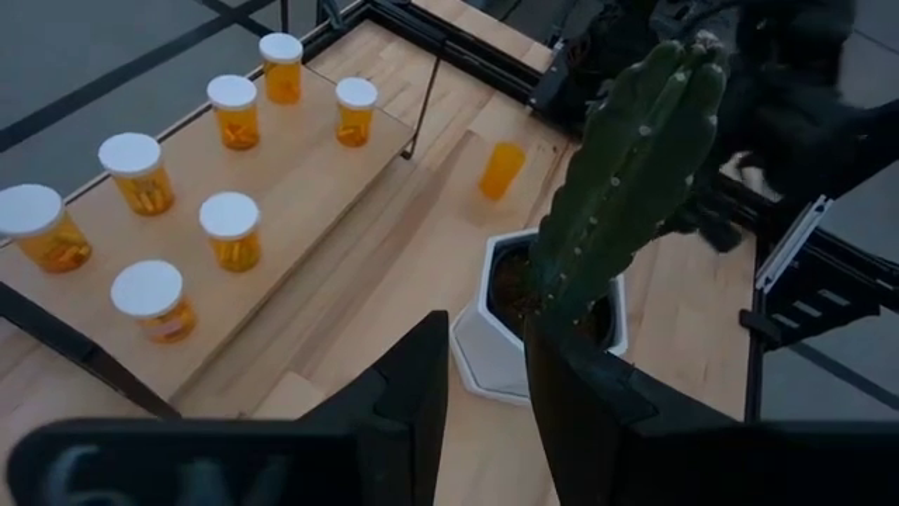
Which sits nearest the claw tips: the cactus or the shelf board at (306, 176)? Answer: the cactus
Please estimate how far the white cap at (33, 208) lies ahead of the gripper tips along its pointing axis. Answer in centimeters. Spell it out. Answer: twenty-three centimetres
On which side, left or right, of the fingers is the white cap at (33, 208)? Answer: left
